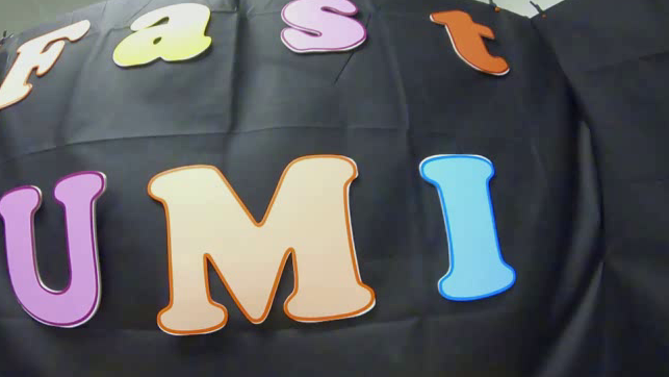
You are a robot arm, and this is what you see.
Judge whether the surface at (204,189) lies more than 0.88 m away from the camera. no
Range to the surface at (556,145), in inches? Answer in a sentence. The surface at (556,145) sits 27.8 in from the camera.
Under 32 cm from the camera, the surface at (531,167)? no
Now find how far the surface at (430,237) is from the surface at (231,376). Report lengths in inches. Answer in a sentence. In the real scene, the surface at (231,376) and the surface at (430,237) are separated by 16.9 in, point to point.
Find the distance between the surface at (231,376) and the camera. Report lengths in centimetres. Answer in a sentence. The surface at (231,376) lies at roughly 42.9 cm from the camera.
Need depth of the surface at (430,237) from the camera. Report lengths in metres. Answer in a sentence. The z-distance from the camera to the surface at (430,237) is 0.558 m.
